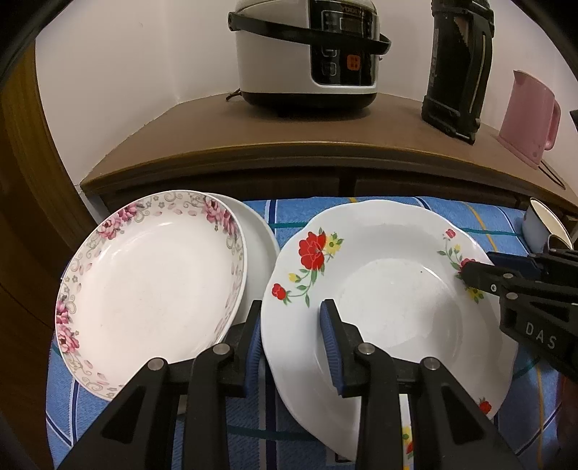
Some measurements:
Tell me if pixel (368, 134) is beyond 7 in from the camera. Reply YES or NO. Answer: YES
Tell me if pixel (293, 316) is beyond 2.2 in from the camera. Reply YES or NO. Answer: YES
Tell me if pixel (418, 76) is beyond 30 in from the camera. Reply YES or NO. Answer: NO
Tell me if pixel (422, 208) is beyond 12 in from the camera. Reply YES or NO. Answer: NO
